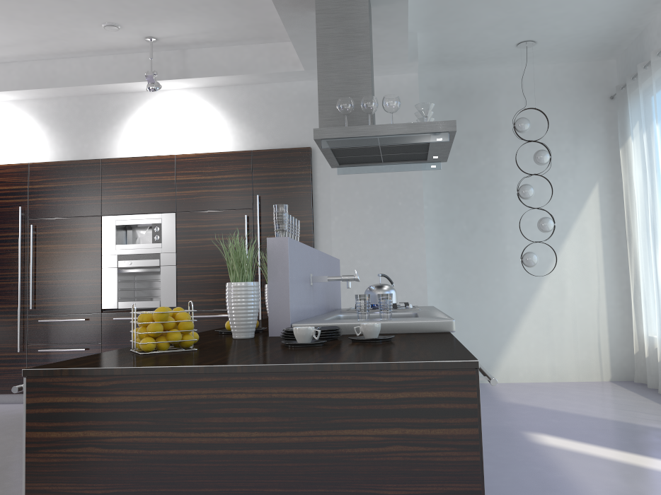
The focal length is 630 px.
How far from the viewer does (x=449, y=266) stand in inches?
274

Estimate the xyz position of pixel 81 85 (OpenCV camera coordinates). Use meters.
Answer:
(-2.52, -1.64, 6.36)

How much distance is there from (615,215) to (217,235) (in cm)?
425

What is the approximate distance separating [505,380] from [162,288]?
376cm

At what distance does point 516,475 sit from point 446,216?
387cm

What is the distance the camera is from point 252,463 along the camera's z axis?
1706mm

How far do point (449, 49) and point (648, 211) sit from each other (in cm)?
254

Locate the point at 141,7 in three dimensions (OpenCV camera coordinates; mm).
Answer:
(-1605, -2038, 5315)

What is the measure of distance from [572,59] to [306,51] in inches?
123

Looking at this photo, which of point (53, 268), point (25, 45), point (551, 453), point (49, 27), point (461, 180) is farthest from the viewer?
point (461, 180)

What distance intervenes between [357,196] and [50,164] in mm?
3238

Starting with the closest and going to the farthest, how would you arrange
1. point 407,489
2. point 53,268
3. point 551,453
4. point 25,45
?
point 407,489
point 551,453
point 25,45
point 53,268

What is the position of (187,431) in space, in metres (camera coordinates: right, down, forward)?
(-0.39, 0.50, 1.73)

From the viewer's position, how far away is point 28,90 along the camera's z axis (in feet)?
21.2

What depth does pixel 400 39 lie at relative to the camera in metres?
5.39

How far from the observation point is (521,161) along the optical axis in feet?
22.7

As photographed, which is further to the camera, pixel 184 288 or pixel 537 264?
pixel 537 264

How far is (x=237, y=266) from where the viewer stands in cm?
279

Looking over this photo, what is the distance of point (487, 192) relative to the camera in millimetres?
6950

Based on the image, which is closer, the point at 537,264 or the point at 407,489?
the point at 407,489

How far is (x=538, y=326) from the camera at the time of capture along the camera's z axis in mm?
6790

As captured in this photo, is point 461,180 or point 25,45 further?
point 461,180

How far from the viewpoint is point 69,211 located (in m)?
6.54
